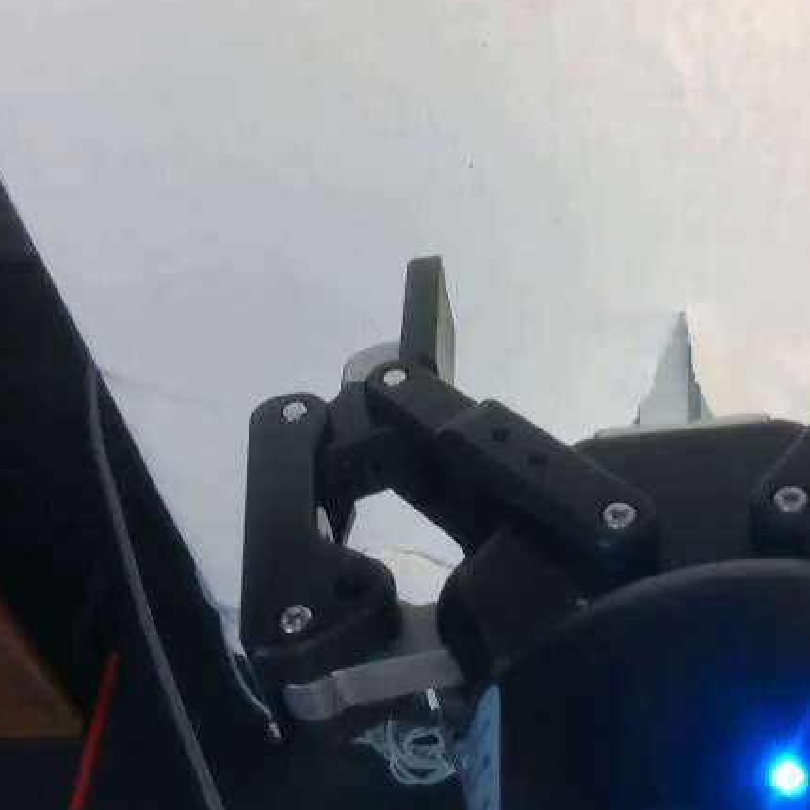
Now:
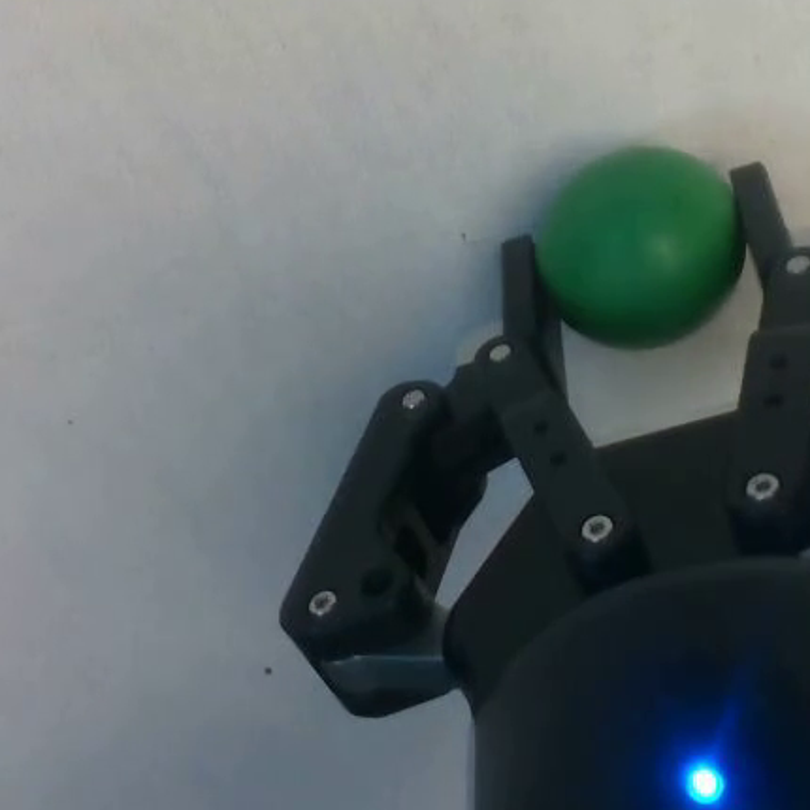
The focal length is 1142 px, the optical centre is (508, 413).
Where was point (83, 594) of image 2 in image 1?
out of view
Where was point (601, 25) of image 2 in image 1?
out of view
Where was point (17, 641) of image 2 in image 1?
out of view
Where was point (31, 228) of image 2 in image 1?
out of view
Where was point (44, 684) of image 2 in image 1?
out of view
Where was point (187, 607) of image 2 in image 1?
out of view
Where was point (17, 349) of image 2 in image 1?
out of view
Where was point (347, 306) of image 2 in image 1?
out of view
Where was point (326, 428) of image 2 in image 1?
out of view
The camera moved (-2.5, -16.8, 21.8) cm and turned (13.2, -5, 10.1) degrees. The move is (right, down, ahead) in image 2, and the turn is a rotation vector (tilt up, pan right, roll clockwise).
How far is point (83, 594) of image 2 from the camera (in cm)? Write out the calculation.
In image 1: out of view, so can't triangulate
Depth by eye ≈ 32.8 cm
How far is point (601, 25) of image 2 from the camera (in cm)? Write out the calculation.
In image 1: out of view, so can't triangulate
Depth by eye ≈ 24.4 cm
